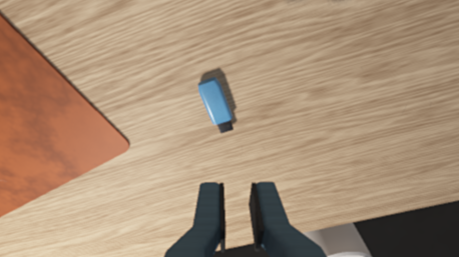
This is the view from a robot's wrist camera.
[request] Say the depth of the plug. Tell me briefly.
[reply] 19 centimetres from the camera.
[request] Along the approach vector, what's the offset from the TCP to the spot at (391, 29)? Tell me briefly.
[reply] 10 centimetres forward.
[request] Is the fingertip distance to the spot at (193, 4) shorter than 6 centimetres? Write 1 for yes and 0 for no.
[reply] 0
